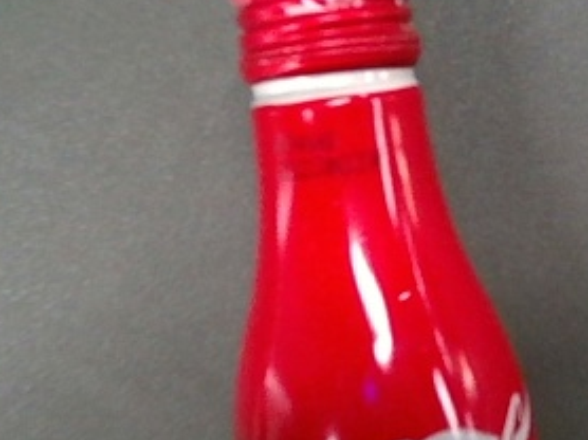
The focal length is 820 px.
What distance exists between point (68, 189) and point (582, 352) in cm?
10.7

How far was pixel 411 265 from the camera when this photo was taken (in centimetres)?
11.6

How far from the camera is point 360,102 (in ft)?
0.389

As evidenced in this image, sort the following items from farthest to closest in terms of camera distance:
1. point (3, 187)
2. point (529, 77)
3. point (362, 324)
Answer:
point (3, 187) → point (529, 77) → point (362, 324)

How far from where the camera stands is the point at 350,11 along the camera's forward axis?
0.119 meters

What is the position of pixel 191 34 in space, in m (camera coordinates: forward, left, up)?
(0.161, 0.019, 0.035)

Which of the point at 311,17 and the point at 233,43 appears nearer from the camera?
the point at 311,17

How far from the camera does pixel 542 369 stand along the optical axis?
0.510 ft

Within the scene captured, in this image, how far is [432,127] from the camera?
0.501ft

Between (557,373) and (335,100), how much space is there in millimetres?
75

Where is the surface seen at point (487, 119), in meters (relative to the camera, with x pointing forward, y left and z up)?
(0.151, -0.037, 0.019)

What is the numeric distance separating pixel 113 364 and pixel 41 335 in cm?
1.6

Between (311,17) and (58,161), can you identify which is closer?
(311,17)

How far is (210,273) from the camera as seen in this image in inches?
6.55

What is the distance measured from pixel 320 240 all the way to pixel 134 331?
6.7cm

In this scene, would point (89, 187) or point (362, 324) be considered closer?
point (362, 324)

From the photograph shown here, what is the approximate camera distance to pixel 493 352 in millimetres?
119

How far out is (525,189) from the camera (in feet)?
0.498

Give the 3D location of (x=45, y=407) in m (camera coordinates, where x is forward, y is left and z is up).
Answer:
(0.177, 0.051, -0.039)

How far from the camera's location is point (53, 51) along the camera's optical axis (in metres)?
0.166

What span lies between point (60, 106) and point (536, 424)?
112 millimetres

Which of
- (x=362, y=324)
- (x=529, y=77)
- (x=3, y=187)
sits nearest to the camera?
(x=362, y=324)

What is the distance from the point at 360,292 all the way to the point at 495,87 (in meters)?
0.057
